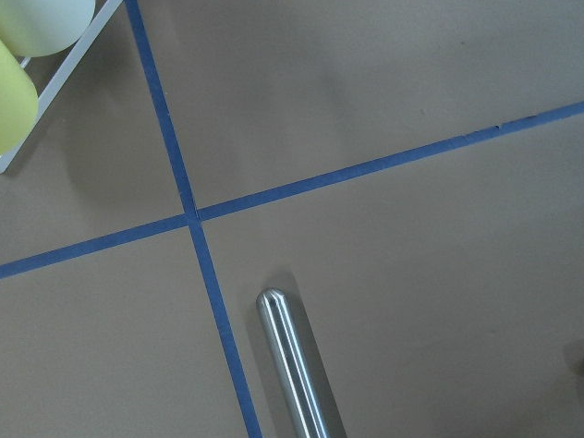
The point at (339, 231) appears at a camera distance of 13.6 inches.
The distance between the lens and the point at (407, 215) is 13.8 inches.
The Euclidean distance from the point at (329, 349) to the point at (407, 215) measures 4.9 inches.
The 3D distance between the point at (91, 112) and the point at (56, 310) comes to 6.0 inches.
